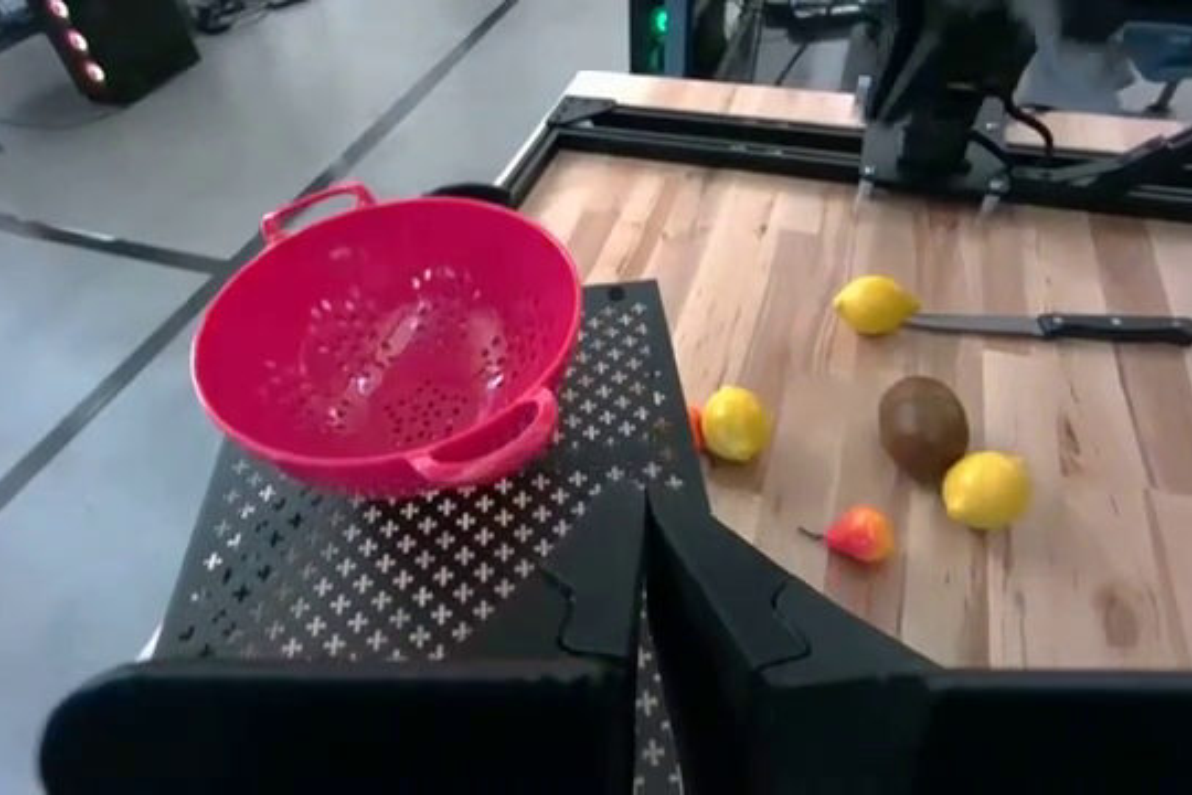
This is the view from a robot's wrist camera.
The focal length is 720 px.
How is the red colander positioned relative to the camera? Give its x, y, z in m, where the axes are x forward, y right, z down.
(0.342, -0.092, -0.031)
